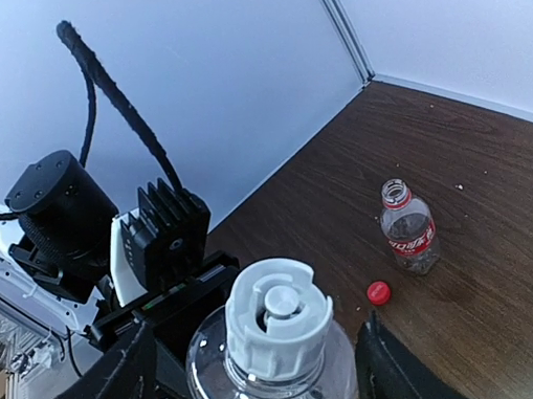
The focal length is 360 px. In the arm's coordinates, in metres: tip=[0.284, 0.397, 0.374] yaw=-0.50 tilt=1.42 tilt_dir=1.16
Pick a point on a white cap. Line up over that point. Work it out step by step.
White cap: at (278, 318)
Going straight down, the gripper lands at: (255, 343)
Error right in the picture ≈ 0.009 m
Error up in the picture ≈ 0.005 m
Picture right, in the arm's axes = (cos(yaw), sin(yaw)) = (cos(-0.50), sin(-0.50)) = (0.878, -0.479)
Picture up, in the arm's axes = (-sin(yaw), cos(yaw)) = (0.479, 0.878)
Move = error right × picture right + error up × picture up = 0.009 × (0.878, -0.479) + 0.005 × (0.479, 0.878) = (0.010, 0.000) m
New position = tip + move = (0.284, 0.397) + (0.010, 0.000) = (0.294, 0.397) m
Length of the move = √(0.010² + 0.000²) = 0.010 m
Lined up to begin with (within 0.02 m)? 0.010 < 0.02, so yes
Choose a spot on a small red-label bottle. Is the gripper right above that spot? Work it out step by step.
Small red-label bottle: at (409, 231)
Going straight down, the gripper lands at: (255, 343)
Error right in the picture ≈ 0.056 m
Error up in the picture ≈ 0.206 m
Picture right, in the arm's axes = (cos(yaw), sin(yaw)) = (cos(-0.50), sin(-0.50)) = (0.878, -0.479)
Picture up, in the arm's axes = (-sin(yaw), cos(yaw)) = (0.479, 0.878)
Move = error right × picture right + error up × picture up = 0.056 × (0.878, -0.479) + 0.206 × (0.479, 0.878) = (0.148, 0.154) m
New position = tip + move = (0.284, 0.397) + (0.148, 0.154) = (0.432, 0.551) m
Length of the move = √(0.148² + 0.154²) = 0.214 m
Lined up (within 0.02 m)? 0.214 ≥ 0.02, so no
